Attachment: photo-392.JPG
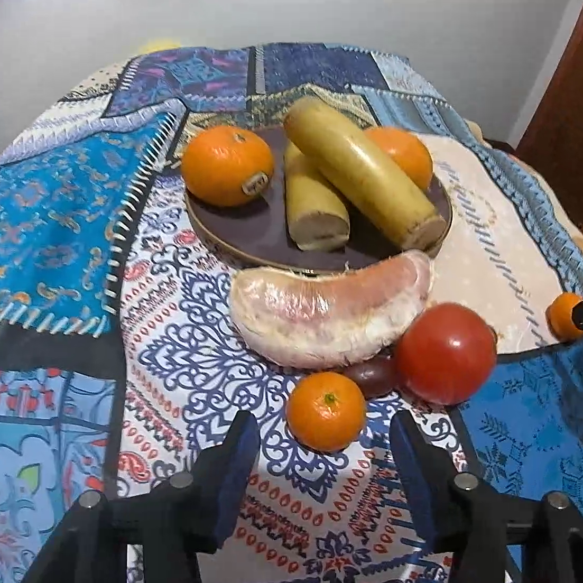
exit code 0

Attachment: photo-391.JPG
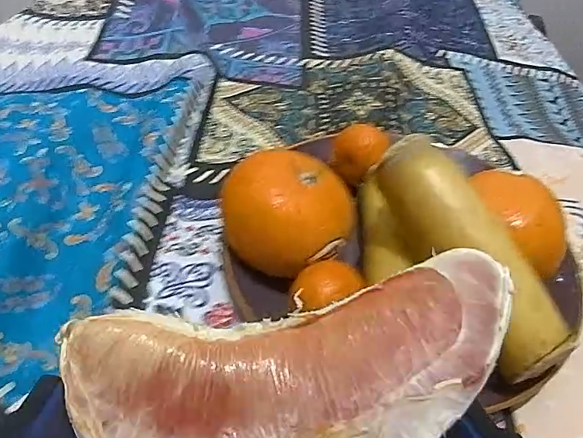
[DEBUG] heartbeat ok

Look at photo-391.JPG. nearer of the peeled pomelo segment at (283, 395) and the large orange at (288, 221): The peeled pomelo segment
